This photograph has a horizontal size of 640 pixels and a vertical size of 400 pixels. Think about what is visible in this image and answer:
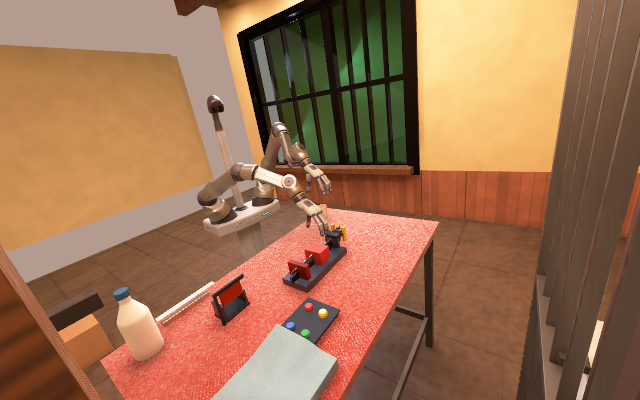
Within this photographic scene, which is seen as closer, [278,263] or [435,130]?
[278,263]

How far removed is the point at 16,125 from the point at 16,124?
16mm

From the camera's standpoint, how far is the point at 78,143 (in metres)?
4.655

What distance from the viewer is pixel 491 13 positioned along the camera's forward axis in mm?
2108

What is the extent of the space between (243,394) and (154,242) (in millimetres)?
3640

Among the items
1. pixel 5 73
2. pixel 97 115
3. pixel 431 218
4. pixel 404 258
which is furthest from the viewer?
pixel 97 115

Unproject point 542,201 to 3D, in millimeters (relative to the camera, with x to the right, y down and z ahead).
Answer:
(2047, 14, 2361)

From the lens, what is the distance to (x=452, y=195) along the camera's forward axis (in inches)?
110.38

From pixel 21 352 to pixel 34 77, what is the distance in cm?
620.5

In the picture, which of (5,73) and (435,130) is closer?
(435,130)

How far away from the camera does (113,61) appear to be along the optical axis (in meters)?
4.956

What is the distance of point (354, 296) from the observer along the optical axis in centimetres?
85.5

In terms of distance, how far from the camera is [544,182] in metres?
2.303

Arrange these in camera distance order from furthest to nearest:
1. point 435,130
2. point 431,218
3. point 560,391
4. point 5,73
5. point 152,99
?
point 152,99, point 5,73, point 431,218, point 435,130, point 560,391

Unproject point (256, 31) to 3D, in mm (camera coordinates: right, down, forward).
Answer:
(-867, -2301, 3504)

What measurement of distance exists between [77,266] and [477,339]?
14.087ft

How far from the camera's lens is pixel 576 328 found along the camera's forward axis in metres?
0.357

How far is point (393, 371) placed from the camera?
54.44 inches

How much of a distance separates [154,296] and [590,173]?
9.543 ft

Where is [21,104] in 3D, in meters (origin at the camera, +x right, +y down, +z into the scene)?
(-4.752, -1.520, 4.085)

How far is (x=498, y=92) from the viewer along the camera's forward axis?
2263 millimetres

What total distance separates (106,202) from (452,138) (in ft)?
20.005

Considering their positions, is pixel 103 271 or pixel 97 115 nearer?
pixel 103 271
